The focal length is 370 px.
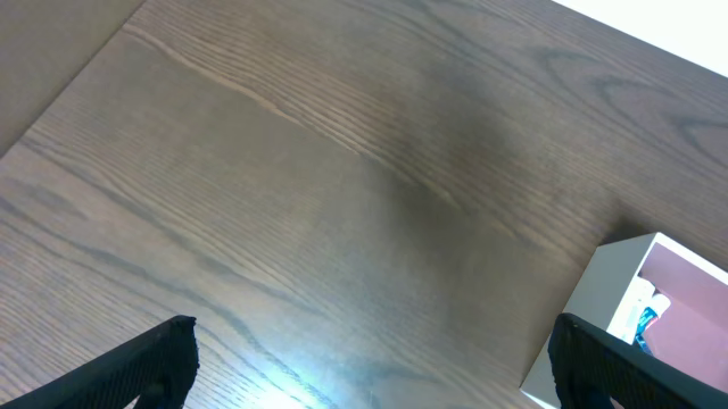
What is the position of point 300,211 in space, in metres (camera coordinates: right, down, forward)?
(-0.076, 0.008, 0.433)

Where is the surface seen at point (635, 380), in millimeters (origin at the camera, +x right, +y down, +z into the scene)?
(47, 31, 64)

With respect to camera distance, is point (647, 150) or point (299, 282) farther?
point (647, 150)

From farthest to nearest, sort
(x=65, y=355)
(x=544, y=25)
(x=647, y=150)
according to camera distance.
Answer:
(x=544, y=25), (x=647, y=150), (x=65, y=355)

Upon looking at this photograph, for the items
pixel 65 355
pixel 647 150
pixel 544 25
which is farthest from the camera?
pixel 544 25

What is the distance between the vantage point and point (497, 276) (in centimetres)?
42.2

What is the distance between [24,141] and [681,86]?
850 millimetres

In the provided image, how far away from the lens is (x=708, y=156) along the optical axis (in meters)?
0.471

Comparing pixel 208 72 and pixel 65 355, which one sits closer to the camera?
pixel 65 355

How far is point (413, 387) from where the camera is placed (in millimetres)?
388

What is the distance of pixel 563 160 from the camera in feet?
1.514

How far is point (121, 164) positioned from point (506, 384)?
50.9 cm

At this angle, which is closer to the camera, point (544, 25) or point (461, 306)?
point (461, 306)

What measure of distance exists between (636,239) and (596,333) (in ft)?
1.204

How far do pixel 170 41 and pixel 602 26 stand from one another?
596mm

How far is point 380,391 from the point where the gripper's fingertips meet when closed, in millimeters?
334

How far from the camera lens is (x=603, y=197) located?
1.479 feet

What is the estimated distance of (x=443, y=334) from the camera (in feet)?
1.323

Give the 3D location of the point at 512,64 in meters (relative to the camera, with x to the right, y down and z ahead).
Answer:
(0.197, -0.190, 0.495)

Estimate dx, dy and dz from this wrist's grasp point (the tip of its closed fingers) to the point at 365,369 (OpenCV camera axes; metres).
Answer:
(0.001, 0.142, 0.296)

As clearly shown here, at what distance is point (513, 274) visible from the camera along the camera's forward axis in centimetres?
42.3

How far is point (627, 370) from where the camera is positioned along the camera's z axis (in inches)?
2.61

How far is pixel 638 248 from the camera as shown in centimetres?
35.7

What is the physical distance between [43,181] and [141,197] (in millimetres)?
120

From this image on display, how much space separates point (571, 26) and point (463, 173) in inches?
11.01

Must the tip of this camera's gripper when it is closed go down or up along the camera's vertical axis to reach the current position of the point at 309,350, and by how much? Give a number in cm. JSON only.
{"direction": "down", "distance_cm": 12.3}

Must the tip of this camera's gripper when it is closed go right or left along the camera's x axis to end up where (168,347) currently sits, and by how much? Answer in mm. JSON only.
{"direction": "left", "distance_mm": 45}
